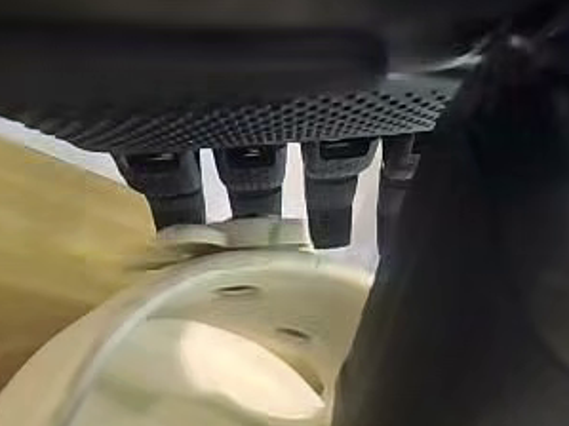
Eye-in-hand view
Straight-line distance, the surface at <120, 90> to the surface at <19, 111>? Roughly is fine. Answer: 15 millimeters
Range to the surface at <215, 272>? Roughly is fine. Answer: 144 millimeters
Need depth of the surface at <19, 111> from the camera. Roughly is fine. Answer: 72 millimeters
Report the depth value at the surface at <311, 290>. Roughly is fine. Answer: 151 millimeters
